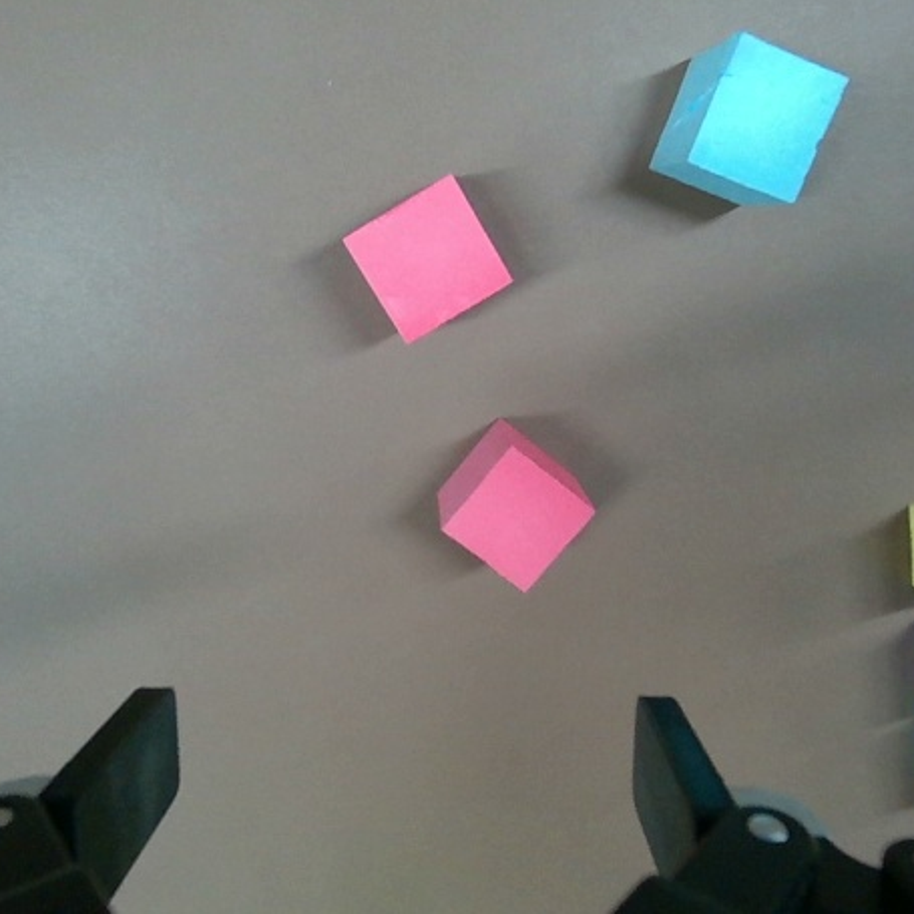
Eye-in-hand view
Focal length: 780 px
If the photo were rotated 180 degrees, would the light blue block at x=756, y=105 be to the left or right of the pinkish-red block at x=515, y=507? left
If a finger tracing straight across the picture must touch the light blue block at x=756, y=105 before the pinkish-red block at x=515, y=507, does it start from the right or left? right
